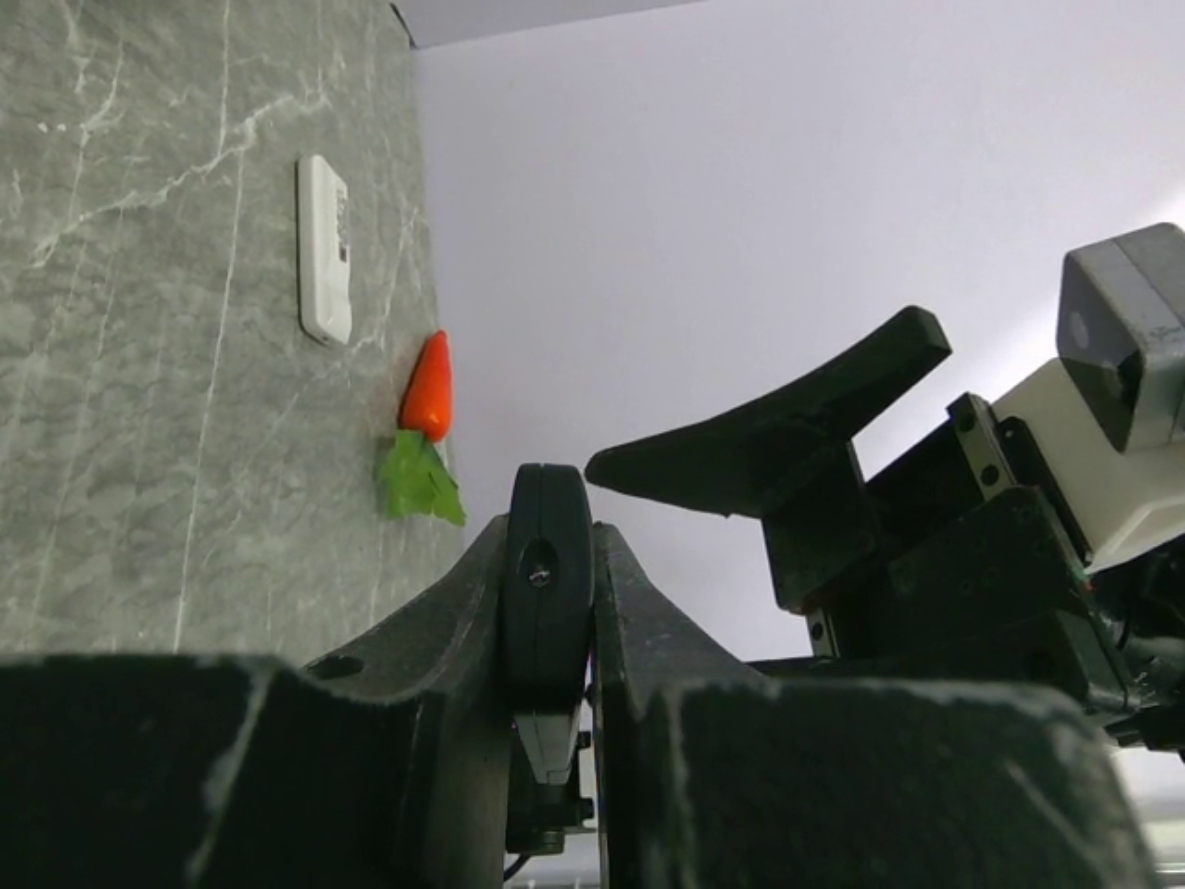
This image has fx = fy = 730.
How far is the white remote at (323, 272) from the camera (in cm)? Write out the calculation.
Actual size: about 13.5 cm
Opposite edges: (320, 156), (326, 343)
Size in pixels = sqrt((326 - 320)^2 + (343 - 156)^2) = 187 px
Depth = focal length * actual size / size in pixels = 730 * 13.5 / 187 = 52.7 cm
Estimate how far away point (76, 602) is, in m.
0.282
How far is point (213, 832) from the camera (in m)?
0.032
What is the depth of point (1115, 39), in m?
0.778
